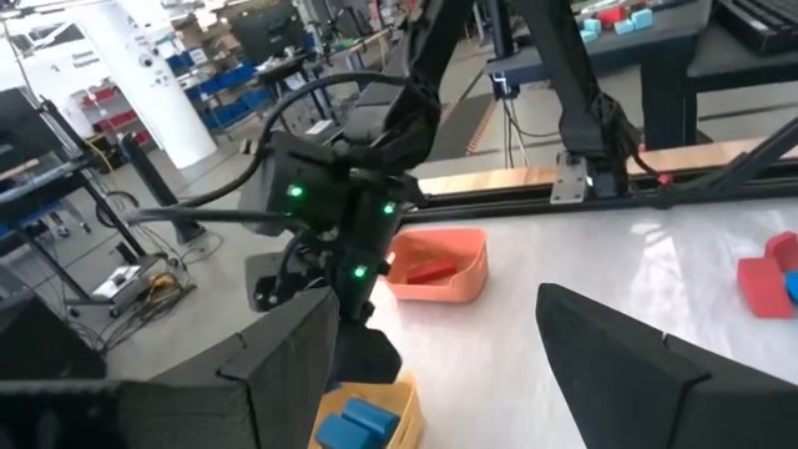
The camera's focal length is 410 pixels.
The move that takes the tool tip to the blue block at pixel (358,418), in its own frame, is 56 mm to the left, 270 mm down and 226 mm forward.
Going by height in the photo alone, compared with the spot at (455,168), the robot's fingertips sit lower.
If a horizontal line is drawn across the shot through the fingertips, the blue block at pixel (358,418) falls below it.
